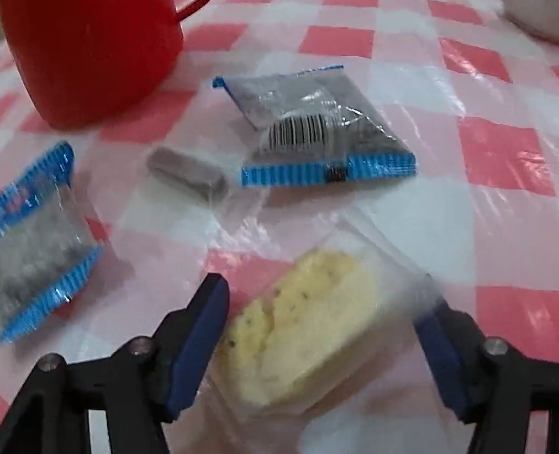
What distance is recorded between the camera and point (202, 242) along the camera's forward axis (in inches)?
5.72

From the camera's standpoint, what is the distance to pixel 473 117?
172 mm

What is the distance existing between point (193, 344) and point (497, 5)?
45.3cm

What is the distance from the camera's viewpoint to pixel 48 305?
0.118 meters

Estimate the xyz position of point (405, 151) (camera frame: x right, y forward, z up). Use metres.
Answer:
(0.059, 0.148, 0.035)

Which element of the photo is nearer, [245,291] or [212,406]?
[212,406]

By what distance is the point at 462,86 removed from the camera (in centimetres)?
18.9

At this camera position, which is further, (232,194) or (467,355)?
(232,194)

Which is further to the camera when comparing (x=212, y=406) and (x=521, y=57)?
(x=521, y=57)

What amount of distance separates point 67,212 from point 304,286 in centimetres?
11.9

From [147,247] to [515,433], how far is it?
14.9 centimetres

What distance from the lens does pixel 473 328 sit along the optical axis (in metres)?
0.078

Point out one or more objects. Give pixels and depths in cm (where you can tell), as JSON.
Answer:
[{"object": "clear packet", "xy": [315, 334]}, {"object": "small brown bar", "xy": [188, 174], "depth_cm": 16.2}]

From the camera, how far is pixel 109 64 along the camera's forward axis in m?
0.179

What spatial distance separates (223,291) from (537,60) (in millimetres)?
310

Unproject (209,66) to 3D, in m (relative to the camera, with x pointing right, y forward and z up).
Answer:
(-0.055, 0.228, 0.118)

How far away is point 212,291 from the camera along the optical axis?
4.13 inches

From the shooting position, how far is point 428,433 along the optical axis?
0.304ft
